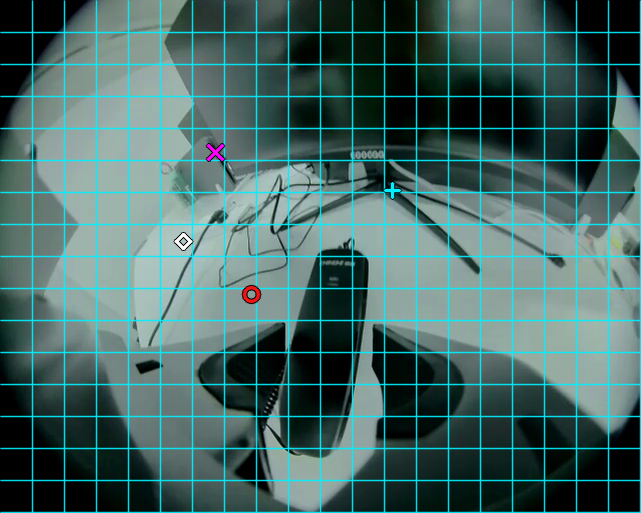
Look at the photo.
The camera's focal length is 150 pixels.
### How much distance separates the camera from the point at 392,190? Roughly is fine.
245 mm from the camera.

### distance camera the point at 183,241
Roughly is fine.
The point at 183,241 sits about 440 mm away.

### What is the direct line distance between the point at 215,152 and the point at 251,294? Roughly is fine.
Roughly 579 mm.

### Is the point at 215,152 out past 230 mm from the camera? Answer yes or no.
yes

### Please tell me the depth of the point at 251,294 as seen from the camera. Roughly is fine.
Maybe 215 mm.

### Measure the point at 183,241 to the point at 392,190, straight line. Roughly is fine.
672 mm or so.

